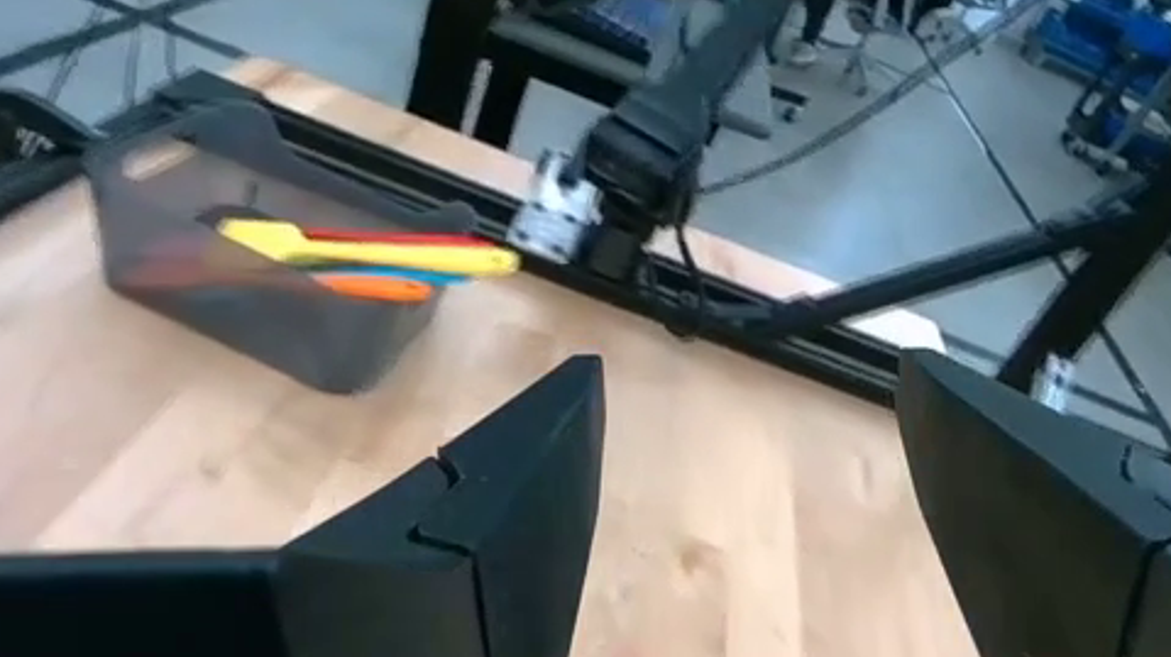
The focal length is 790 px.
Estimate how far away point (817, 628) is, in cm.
45.7
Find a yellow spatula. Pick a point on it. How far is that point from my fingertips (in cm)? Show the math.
Where the fingertips would meet: pixel (744, 378), depth ≈ 11.0 cm
Yellow spatula: pixel (270, 235), depth ≈ 45.5 cm
Forward = object depth - fingertip depth = 45.5 - 11.0 = 34.5 cm
Right of the fingertips ≈ -24.2 cm
Down from the fingertips ≈ -2.2 cm
Total distance = sqrt(forward^2 + right^2 + down^2) = sqrt(34.5^2 + (-24.2)^2 + (-2.2)^2) = 42.2 cm
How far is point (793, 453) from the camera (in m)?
0.576
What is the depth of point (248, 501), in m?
0.391
